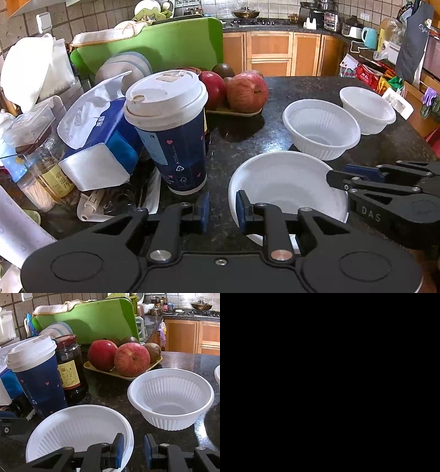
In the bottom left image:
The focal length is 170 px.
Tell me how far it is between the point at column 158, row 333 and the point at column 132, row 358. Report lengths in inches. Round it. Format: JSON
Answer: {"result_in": 58}
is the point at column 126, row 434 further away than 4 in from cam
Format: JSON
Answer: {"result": true}
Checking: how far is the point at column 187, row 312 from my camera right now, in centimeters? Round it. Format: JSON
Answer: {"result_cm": 220}
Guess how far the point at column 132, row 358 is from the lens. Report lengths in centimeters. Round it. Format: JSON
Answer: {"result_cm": 35}
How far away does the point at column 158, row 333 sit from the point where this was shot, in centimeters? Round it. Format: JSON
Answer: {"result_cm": 166}
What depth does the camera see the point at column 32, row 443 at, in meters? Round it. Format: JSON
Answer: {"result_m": 0.18}
